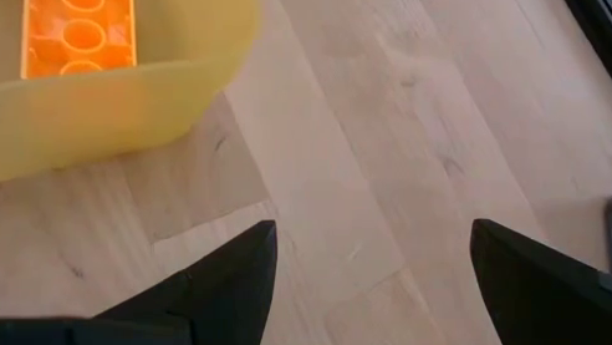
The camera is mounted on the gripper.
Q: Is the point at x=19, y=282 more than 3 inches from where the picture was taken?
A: yes
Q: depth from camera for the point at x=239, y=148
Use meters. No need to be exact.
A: 0.16
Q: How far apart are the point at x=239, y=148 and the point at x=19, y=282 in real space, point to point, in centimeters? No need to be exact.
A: 8
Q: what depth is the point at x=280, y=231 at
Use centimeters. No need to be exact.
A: 16
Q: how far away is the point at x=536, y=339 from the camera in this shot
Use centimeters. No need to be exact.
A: 7
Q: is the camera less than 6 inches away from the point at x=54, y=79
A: yes
